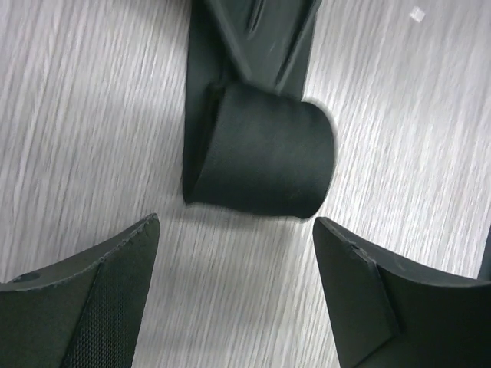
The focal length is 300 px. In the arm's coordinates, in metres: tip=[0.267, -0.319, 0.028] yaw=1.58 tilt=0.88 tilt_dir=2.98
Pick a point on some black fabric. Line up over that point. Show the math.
Black fabric: pixel (255, 169)
Going straight down, the gripper lands at: (234, 218)
Gap right in the picture ≈ 0.000 m
Gap up in the picture ≈ 0.026 m
Picture right, in the arm's axes = (cos(yaw), sin(yaw)) = (cos(1.58), sin(1.58)) = (-0.009, 1.000)
Picture up, in the arm's axes = (-sin(yaw), cos(yaw)) = (-1.000, -0.009)
Move = gap right · picture right + gap up · picture up = 0.000 · (-0.009, 1.000) + 0.026 · (-1.000, -0.009) = (-0.026, 0.000) m
Target = tip + move = (0.267, -0.319) + (-0.026, 0.000) = (0.241, -0.319) m
Distance to move = √((-0.026)² + 0.000²) = 0.026 m
Lined up before the move (within 0.02 m)? 0.026 ≥ 0.02, so no
